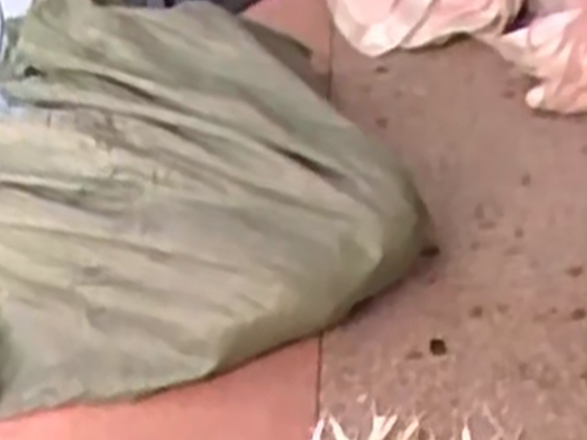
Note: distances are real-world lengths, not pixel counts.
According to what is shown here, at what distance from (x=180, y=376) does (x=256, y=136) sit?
0.301 m

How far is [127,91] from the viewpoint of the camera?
1455 millimetres

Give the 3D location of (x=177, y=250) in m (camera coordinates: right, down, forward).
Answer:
(-0.131, 0.034, 1.298)

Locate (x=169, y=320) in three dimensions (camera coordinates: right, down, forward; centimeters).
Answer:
(-14.0, 11.4, 129.8)

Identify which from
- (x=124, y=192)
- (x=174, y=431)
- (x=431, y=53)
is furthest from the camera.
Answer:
(x=431, y=53)

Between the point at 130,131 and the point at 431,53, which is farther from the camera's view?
the point at 431,53

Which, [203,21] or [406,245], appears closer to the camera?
[406,245]

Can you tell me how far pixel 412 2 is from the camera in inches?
84.54

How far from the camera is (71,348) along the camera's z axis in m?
1.321

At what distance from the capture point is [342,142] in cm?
139.0

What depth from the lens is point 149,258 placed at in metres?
1.313

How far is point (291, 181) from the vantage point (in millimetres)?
1352

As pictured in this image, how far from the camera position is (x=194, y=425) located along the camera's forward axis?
124.7 centimetres

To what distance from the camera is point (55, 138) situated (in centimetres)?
141.8

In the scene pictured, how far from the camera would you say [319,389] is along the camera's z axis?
4.265ft

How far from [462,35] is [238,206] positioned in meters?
0.837

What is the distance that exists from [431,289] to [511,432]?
0.286 m

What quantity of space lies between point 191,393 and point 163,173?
10.68 inches

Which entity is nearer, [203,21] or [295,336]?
[295,336]

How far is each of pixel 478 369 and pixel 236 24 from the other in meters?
0.571

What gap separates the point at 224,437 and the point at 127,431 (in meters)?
0.104

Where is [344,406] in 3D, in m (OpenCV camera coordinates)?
(0.057, 0.209, 1.277)

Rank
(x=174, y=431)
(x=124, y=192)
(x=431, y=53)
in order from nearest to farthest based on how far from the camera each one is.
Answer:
(x=174, y=431) → (x=124, y=192) → (x=431, y=53)
